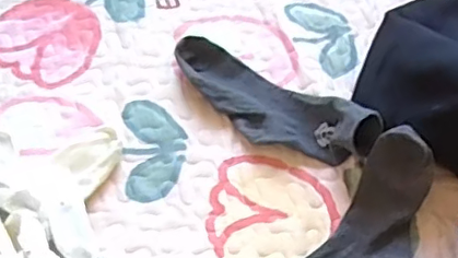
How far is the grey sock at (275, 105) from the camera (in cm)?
66.2
